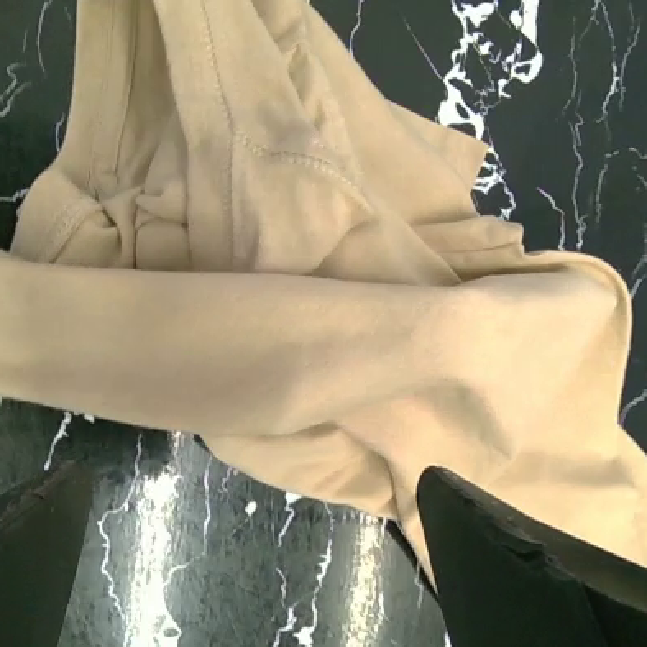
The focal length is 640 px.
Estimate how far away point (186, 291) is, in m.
0.20
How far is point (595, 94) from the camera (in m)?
0.34
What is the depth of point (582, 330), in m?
0.25
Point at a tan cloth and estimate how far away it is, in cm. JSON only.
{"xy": [279, 283], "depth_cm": 20.5}
